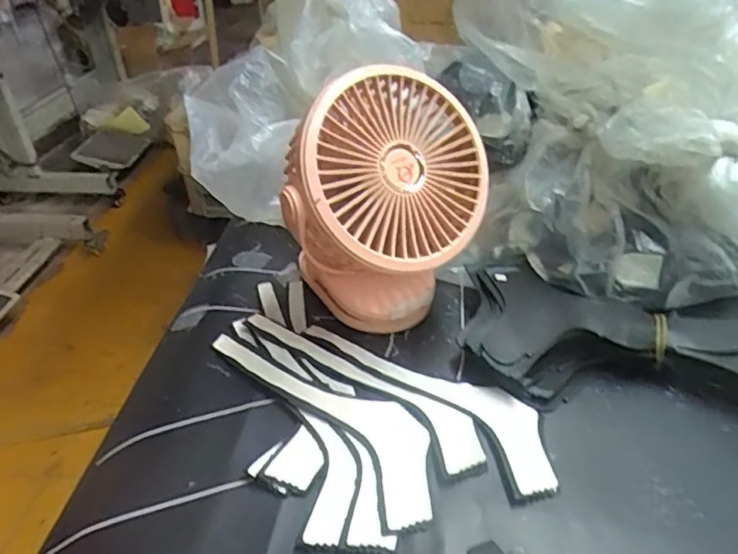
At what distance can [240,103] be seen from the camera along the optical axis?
0.498 meters

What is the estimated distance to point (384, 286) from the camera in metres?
0.409

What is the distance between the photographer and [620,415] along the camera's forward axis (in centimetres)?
34.5

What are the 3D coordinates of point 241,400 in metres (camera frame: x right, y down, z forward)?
(-0.079, 0.076, 0.353)

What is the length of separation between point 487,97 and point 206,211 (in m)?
1.266

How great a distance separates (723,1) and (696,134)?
3.10 inches

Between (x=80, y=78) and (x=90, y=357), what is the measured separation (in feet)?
4.201

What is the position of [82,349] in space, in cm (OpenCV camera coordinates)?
(-68.9, 17.4, 136.8)

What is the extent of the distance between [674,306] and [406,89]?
0.246m

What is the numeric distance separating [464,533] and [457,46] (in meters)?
0.412

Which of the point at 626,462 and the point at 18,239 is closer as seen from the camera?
the point at 626,462

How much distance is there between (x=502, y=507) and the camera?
11.62 inches

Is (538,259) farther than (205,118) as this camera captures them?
No

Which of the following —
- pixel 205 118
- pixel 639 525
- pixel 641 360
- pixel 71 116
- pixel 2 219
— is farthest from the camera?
pixel 71 116

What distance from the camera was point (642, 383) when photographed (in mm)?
362

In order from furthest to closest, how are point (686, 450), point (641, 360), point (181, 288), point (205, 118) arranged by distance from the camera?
point (181, 288)
point (205, 118)
point (641, 360)
point (686, 450)

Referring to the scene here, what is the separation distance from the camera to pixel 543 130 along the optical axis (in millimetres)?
436

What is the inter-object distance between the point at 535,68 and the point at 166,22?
2300mm

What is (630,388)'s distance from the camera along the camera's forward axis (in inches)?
14.22

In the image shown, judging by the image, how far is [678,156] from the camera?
1.200 ft

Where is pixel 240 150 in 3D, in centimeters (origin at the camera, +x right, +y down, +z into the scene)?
(-10.4, -10.3, 46.3)

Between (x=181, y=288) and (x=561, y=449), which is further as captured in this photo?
(x=181, y=288)

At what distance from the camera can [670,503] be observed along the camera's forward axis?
0.294 meters
